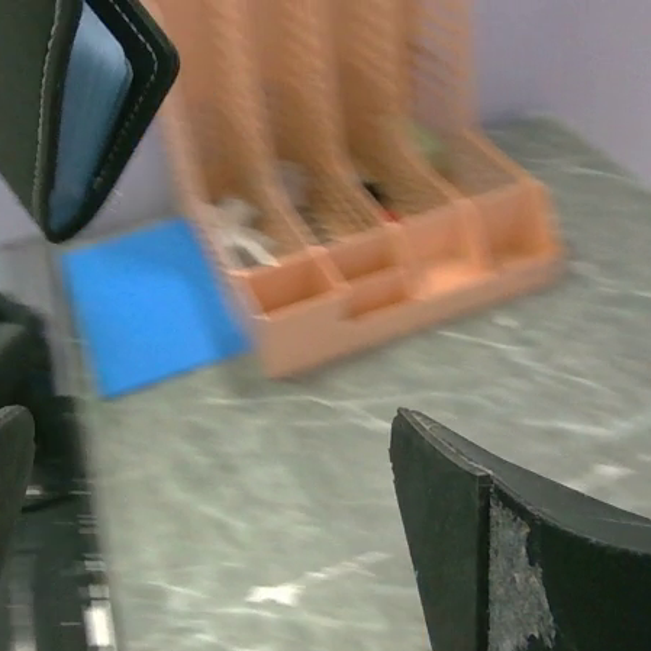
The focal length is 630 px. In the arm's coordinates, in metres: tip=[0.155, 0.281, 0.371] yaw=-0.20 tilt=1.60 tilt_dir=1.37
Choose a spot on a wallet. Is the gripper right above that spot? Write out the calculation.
Wallet: pixel (51, 71)
Where the gripper would land: below the image
Gap right in the image: about -0.029 m
Gap up in the image: about 0.046 m
Image right, in the arm's axes = (cos(yaw), sin(yaw)) = (cos(-0.20), sin(-0.20)) = (0.980, -0.199)
Image up, in the arm's axes = (-sin(yaw), cos(yaw)) = (0.199, 0.980)
Move = gap right * image right + gap up * image up = -0.029 * (0.980, -0.199) + 0.046 * (0.199, 0.980) = (-0.019, 0.051) m
Target = tip + move = (0.155, 0.281) + (-0.019, 0.051) = (0.136, 0.332) m
Distance to move = sqrt((-0.019)^2 + 0.051^2) = 0.054 m
Lined up (within 0.02 m)? 0.054 >= 0.02, so no
